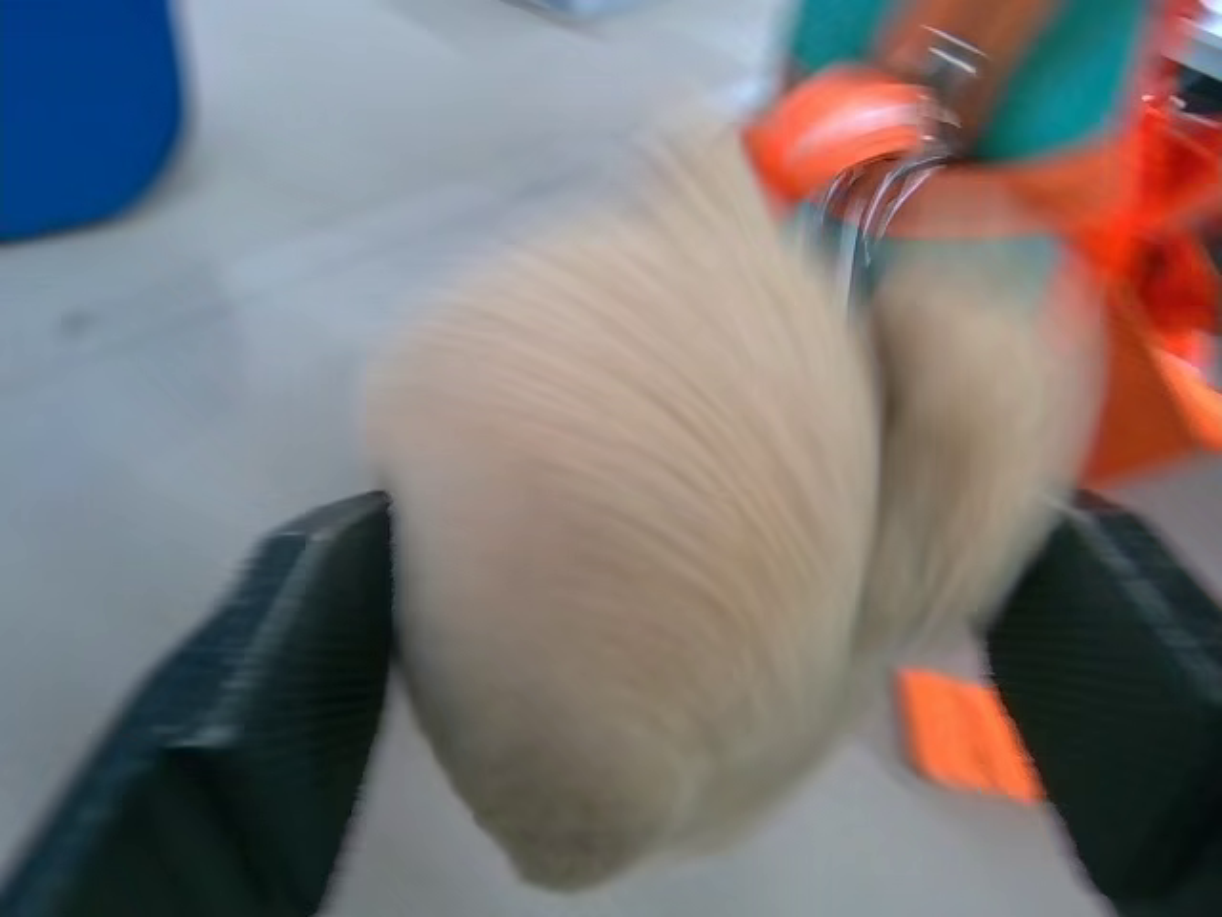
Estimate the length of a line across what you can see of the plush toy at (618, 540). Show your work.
True size ~ 7.3 cm
Opposite edges: (419, 716), (940, 259)
Apparent size = sqrt((940 - 419)**2 + (716 - 259)**2) = 693 px
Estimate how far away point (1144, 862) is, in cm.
6.4
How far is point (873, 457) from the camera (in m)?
0.068
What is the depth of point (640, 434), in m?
0.065
